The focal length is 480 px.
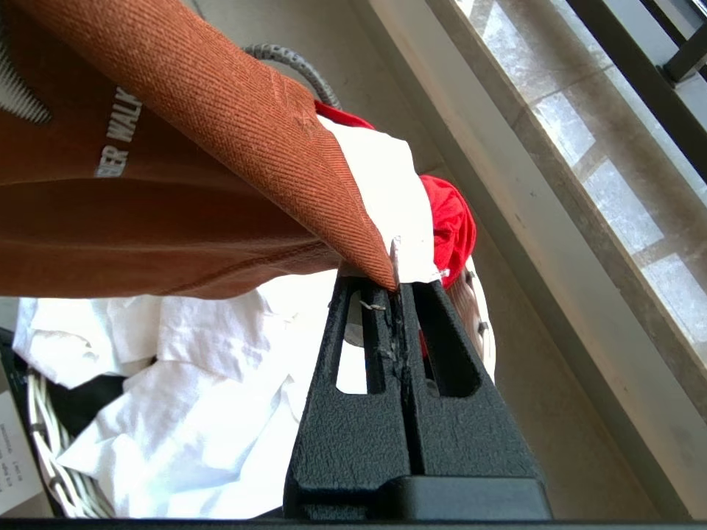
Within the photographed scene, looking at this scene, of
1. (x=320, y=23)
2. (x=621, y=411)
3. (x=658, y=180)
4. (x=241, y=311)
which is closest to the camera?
(x=241, y=311)

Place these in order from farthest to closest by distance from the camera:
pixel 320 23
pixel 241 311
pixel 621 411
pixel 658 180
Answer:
pixel 320 23
pixel 621 411
pixel 658 180
pixel 241 311

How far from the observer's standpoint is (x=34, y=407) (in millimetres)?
361

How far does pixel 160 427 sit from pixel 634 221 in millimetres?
431

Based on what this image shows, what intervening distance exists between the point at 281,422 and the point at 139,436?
0.110 meters

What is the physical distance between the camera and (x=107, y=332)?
372mm

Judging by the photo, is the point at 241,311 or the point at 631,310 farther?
the point at 631,310

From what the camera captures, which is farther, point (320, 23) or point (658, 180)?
point (320, 23)

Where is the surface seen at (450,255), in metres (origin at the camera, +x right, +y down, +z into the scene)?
(0.068, -0.007, 0.336)

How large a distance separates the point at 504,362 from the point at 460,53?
414mm

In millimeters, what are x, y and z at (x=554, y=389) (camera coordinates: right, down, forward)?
(280, 174, 666)

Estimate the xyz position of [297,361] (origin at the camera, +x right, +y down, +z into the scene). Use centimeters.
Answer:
(-4.0, 6.8, 33.7)

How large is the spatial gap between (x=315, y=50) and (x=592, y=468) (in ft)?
2.495

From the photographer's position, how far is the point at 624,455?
626mm

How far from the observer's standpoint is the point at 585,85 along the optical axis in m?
0.456

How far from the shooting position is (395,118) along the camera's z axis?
0.756 metres

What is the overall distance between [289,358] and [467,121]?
0.405 m

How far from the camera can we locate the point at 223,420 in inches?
13.25

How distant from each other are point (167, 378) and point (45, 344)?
0.315ft

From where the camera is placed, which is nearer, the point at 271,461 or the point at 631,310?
the point at 271,461

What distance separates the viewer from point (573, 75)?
0.460 metres

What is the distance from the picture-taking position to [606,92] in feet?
1.479

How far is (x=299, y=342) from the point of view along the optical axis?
1.068 feet
